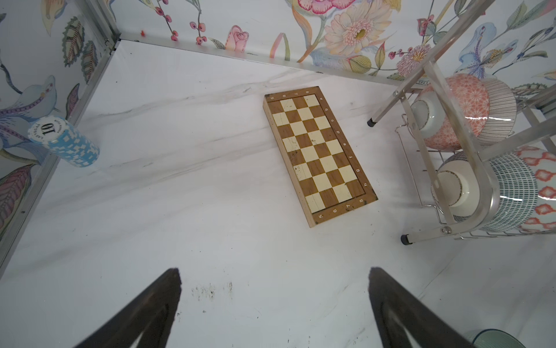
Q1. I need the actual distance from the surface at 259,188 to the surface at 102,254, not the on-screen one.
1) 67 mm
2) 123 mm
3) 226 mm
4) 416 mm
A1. 3) 226 mm

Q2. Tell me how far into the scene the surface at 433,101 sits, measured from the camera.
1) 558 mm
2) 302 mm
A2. 2) 302 mm

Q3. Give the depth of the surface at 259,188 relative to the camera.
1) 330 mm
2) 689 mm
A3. 1) 330 mm

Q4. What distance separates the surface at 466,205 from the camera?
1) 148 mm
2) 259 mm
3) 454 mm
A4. 2) 259 mm

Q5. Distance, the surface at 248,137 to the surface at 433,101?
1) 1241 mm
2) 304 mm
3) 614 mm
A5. 2) 304 mm

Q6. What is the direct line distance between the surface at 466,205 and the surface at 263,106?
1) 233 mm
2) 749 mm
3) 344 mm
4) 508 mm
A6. 3) 344 mm

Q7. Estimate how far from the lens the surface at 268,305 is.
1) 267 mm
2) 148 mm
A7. 1) 267 mm

